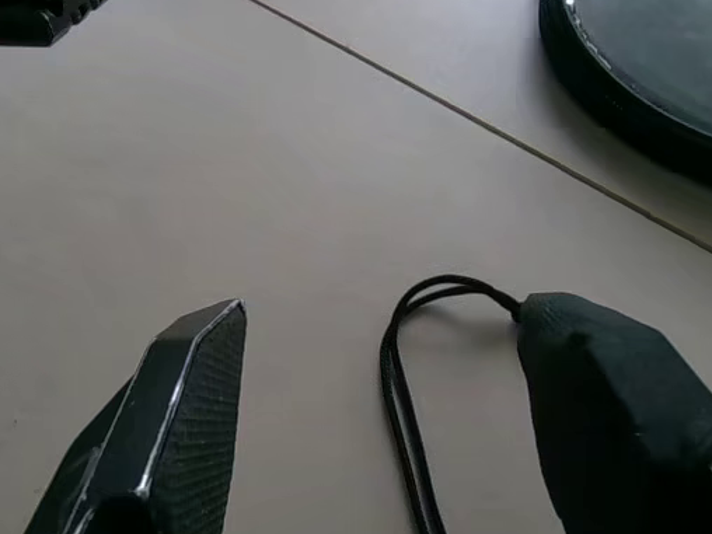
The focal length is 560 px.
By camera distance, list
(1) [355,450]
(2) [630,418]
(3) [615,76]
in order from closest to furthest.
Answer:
(2) [630,418], (1) [355,450], (3) [615,76]

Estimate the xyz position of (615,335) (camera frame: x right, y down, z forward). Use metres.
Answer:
(0.033, 0.009, 0.074)

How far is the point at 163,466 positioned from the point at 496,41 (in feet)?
0.796

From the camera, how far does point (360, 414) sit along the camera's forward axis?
15.5cm

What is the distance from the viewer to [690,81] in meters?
0.210

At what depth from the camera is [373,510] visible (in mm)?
138

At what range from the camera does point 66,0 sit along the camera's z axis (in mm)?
121

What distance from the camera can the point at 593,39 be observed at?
221 millimetres

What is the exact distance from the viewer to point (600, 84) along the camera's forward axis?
220 mm

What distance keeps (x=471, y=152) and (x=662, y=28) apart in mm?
86

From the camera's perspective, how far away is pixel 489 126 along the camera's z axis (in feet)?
0.740

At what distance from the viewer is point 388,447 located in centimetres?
15.0

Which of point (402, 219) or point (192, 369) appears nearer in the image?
point (192, 369)

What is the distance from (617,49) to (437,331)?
0.133 m

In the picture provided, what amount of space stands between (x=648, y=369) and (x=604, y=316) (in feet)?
0.044

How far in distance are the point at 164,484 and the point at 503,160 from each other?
18.5 centimetres

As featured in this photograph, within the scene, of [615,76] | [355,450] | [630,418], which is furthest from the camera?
[615,76]

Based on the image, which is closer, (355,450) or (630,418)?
(630,418)

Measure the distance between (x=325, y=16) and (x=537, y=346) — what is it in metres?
0.216

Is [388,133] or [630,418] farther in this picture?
[388,133]

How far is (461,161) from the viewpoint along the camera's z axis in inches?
8.45

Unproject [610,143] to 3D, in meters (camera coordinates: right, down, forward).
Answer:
(0.096, -0.047, 0.220)

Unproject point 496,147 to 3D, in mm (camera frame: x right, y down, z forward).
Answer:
(53, -45, 219)
